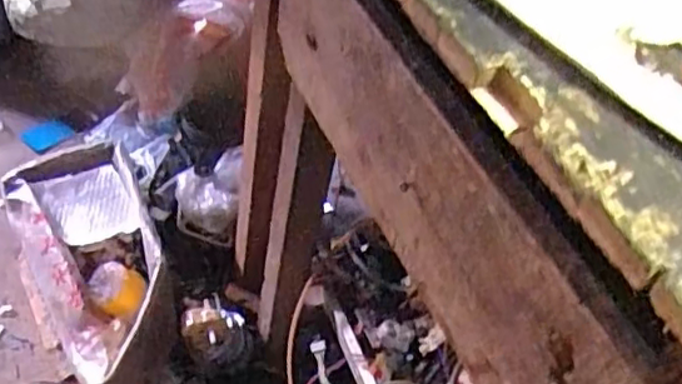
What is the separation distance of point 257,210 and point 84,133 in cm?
49.7

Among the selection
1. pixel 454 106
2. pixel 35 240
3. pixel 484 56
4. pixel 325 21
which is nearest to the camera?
pixel 484 56

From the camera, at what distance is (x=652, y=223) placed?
293mm

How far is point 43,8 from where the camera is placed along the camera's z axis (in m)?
1.11

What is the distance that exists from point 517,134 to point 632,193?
56 mm

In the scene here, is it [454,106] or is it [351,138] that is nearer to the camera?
[454,106]

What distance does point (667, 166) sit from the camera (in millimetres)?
316

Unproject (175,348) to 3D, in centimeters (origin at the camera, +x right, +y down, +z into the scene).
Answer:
(-22.2, 21.0, 98.3)

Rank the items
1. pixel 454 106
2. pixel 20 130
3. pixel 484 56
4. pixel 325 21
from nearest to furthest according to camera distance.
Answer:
1. pixel 484 56
2. pixel 454 106
3. pixel 325 21
4. pixel 20 130

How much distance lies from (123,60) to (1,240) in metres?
0.35

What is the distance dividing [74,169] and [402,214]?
0.68 meters

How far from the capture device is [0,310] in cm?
107.4

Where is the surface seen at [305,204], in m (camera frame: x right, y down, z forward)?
(-0.042, 0.015, 0.868)

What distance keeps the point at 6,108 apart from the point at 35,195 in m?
0.40

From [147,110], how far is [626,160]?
3.501ft

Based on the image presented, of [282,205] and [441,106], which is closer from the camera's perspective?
[441,106]

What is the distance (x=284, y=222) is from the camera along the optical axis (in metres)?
0.89

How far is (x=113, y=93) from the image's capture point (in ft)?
4.12

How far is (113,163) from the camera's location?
106.4 centimetres

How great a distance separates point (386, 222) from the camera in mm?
534

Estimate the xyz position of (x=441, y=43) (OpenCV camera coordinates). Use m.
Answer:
(0.049, -0.073, 0.367)

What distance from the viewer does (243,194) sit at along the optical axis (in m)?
1.13

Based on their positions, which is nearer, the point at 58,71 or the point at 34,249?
the point at 34,249
